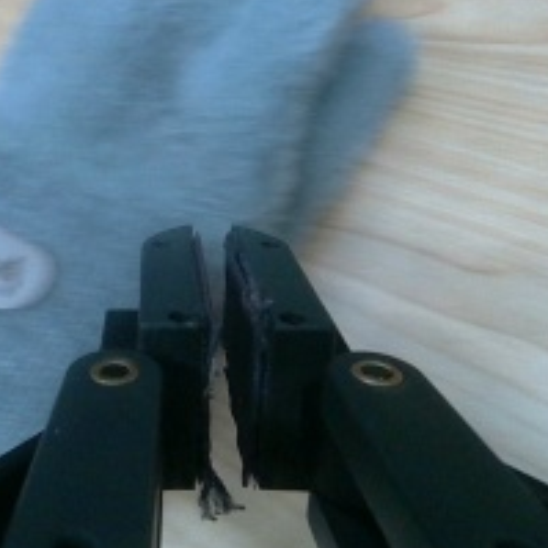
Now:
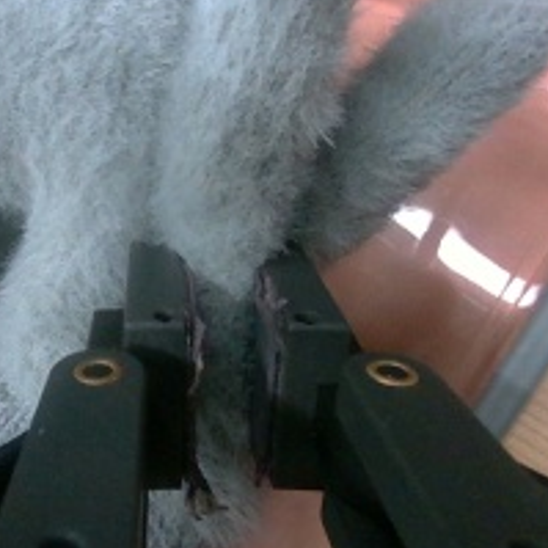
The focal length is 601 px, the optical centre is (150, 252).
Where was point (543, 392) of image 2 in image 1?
out of view
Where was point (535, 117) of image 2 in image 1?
out of view
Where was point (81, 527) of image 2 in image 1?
on the gripper
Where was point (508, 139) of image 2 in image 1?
out of view
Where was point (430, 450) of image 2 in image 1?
on the gripper
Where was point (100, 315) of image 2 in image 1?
on the gripper
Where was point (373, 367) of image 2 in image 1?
on the gripper
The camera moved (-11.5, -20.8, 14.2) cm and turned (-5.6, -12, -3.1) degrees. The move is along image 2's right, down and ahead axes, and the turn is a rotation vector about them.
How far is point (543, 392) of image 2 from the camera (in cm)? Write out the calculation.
In image 1: out of view, so can't triangulate
Depth by eye ≈ 14.7 cm
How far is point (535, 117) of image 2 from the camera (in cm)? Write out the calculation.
In image 1: out of view, so can't triangulate
Depth by eye ≈ 17.3 cm
